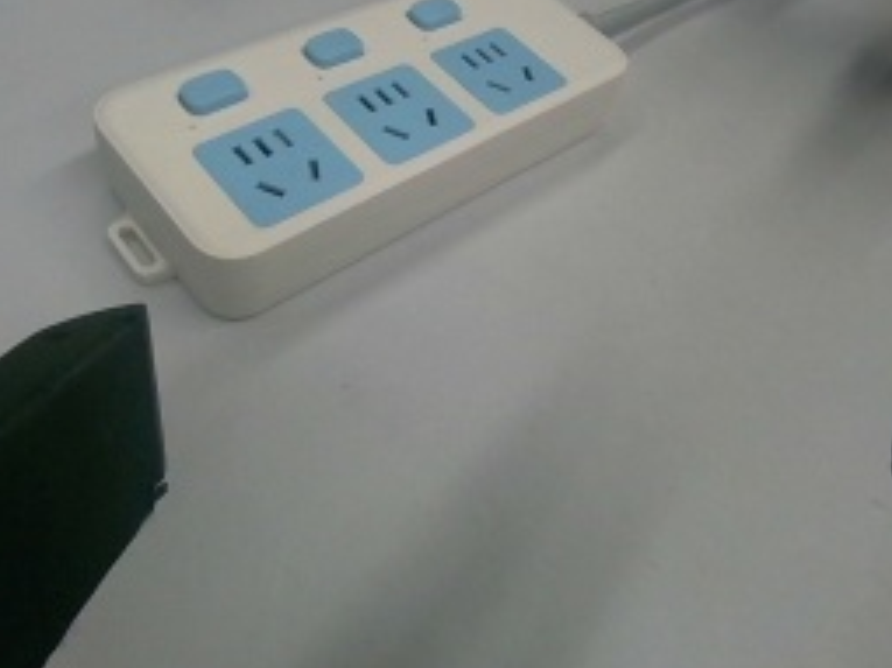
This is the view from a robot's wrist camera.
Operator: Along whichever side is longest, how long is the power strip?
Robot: 17.5 cm
